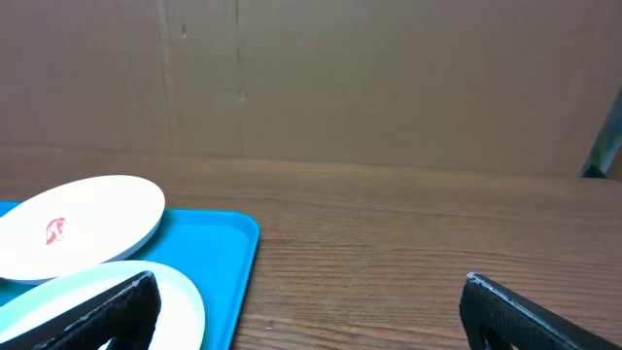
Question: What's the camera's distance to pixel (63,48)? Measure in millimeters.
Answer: Pixel (63,48) appears at a camera distance of 589 mm.

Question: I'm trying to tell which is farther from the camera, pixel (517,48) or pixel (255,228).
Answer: Of the pair pixel (517,48) and pixel (255,228), the one farther out is pixel (517,48).

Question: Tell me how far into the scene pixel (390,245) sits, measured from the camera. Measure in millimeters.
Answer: From the look of it, pixel (390,245) is 403 mm from the camera.

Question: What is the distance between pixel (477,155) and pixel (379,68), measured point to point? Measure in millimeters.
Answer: As the crow flies, pixel (477,155) to pixel (379,68) is 254 mm.

